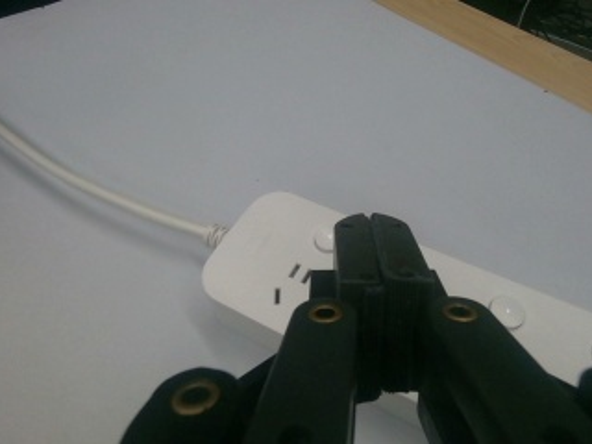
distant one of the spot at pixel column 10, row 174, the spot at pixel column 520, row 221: the spot at pixel column 10, row 174
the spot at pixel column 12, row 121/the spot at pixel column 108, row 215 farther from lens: the spot at pixel column 12, row 121
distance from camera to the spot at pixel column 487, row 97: 28.6 centimeters
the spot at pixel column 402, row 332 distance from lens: 7.5 centimeters
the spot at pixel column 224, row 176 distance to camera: 26.0 centimeters
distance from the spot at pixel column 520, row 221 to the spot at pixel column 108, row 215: 24.3 centimeters
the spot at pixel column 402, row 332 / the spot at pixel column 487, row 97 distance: 26.8 centimeters
